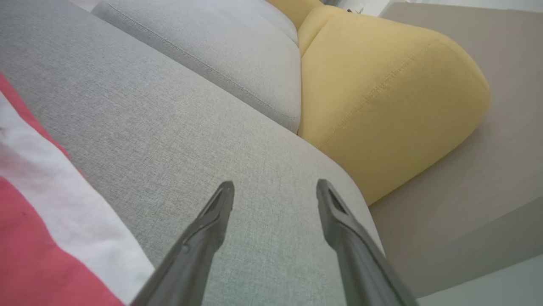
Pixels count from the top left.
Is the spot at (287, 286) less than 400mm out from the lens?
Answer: Yes.
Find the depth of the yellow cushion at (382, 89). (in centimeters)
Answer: 45.9cm.
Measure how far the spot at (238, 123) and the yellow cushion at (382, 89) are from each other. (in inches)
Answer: 13.8in.
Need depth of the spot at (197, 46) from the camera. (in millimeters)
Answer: 481mm.
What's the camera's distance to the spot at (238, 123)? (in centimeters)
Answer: 30.1cm.
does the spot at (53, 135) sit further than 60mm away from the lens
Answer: Yes.
